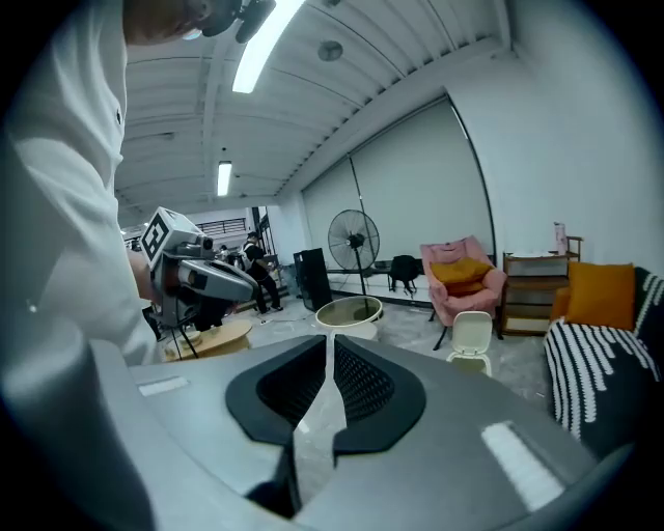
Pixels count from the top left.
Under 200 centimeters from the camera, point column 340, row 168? no
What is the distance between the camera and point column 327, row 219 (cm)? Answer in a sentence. From the viewpoint of this photo, point column 327, row 219 is 323.8 centimeters away.
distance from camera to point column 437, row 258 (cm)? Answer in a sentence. From where the picture was taken, point column 437, row 258 is about 143.7 centimeters away.
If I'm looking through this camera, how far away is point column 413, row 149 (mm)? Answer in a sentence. Looking through the camera, point column 413, row 149 is about 1661 millimeters away.
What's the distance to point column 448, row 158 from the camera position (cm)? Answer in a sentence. The camera sees point column 448, row 158 at a depth of 138.1 centimeters.
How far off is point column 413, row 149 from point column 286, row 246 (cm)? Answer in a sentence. The distance separating point column 286, row 246 and point column 413, row 149 is roughly 376.3 centimeters.
